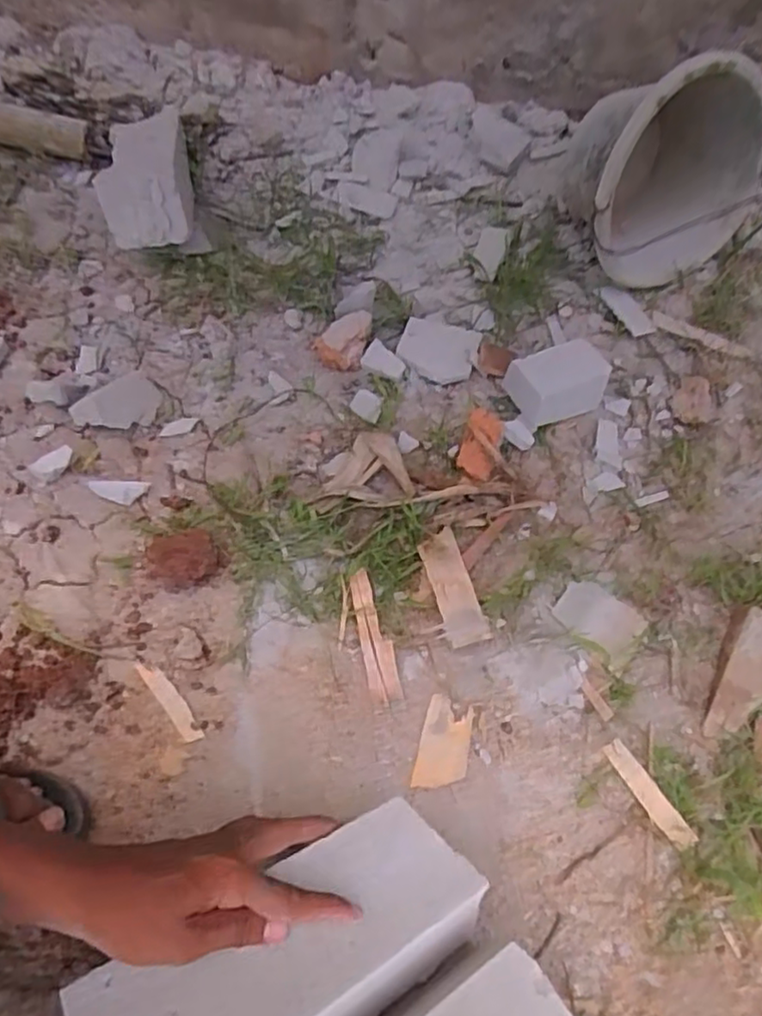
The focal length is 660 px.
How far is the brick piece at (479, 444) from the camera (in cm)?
77.0
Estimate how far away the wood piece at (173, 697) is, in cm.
62.3
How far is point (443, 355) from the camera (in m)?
0.84
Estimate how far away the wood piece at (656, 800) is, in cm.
61.0
